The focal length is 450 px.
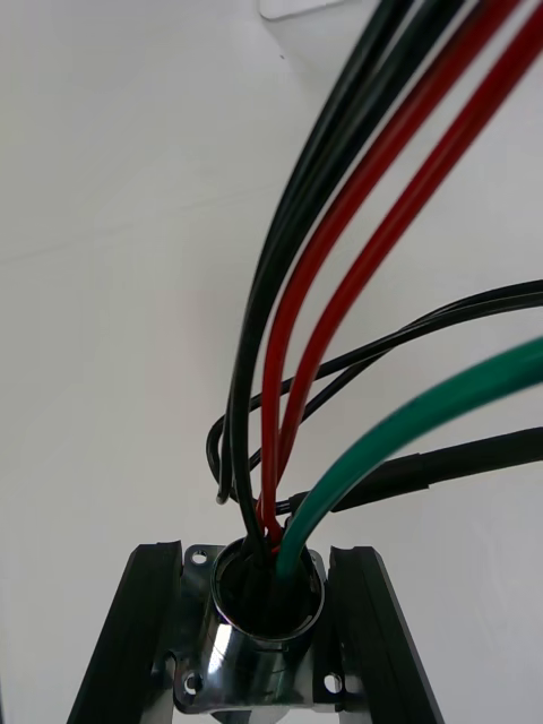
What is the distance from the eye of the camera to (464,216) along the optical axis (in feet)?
0.943

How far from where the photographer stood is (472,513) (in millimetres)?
255

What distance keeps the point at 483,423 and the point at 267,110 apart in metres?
0.256

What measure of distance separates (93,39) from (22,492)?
33.7cm

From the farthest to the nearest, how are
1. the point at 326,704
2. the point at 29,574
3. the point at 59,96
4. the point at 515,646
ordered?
the point at 59,96 > the point at 29,574 > the point at 515,646 > the point at 326,704

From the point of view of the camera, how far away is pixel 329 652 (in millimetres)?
86

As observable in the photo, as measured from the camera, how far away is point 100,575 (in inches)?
10.43

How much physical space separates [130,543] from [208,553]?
7.53 inches

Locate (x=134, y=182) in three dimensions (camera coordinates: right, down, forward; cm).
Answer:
(-9.4, -12.6, 31.2)

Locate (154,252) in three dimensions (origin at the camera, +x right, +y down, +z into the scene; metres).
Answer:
(-0.077, -0.073, 0.301)

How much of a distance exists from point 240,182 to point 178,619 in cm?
27.7

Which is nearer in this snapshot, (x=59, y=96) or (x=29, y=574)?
(x=29, y=574)

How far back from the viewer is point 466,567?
24.9cm

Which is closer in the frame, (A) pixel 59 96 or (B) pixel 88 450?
(B) pixel 88 450

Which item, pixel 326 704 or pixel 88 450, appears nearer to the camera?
pixel 326 704

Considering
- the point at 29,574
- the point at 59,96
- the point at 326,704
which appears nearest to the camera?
the point at 326,704

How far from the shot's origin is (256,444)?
0.876ft

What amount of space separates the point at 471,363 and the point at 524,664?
0.548ft

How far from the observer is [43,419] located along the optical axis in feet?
0.938

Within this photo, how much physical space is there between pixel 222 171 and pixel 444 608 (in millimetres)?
306

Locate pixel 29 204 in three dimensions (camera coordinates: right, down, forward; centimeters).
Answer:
(-17.0, -11.2, 31.6)

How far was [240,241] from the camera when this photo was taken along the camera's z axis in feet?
0.974

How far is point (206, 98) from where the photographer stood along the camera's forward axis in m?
0.319
